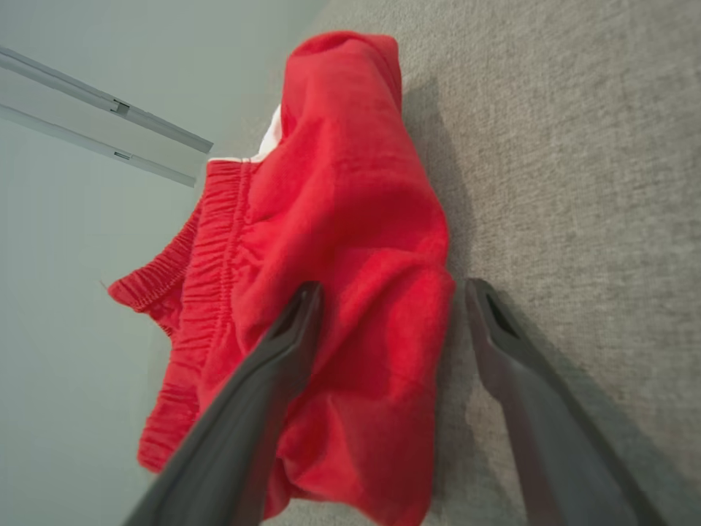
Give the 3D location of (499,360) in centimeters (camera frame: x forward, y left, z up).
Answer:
(7.5, -3.2, -2.1)

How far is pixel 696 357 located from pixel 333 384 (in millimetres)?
81

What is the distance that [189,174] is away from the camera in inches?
35.55

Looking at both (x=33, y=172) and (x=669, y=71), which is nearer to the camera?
(x=669, y=71)

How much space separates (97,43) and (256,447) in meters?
0.871

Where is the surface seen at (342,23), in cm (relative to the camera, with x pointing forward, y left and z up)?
(23.5, 0.5, 15.9)

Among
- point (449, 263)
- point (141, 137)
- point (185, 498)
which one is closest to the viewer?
point (185, 498)

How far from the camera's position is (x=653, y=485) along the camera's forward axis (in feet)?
0.202

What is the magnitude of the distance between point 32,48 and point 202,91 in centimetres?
31.2

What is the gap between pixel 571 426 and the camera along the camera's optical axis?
0.059 metres

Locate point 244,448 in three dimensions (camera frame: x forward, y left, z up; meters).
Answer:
(0.064, 0.018, -0.032)

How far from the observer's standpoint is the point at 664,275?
2.67 inches

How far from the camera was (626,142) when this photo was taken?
3.04 inches

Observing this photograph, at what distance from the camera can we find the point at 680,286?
0.215 ft

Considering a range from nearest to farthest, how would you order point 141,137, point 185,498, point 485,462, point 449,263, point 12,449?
point 185,498 < point 485,462 < point 449,263 < point 12,449 < point 141,137

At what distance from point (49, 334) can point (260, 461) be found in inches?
32.80

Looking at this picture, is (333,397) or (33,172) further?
(33,172)

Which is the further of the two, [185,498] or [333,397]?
[333,397]

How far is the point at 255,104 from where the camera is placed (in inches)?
14.57

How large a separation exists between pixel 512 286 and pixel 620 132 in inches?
1.79

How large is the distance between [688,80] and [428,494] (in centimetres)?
11.9

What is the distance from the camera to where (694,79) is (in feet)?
0.226

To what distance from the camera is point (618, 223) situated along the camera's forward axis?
0.249 ft
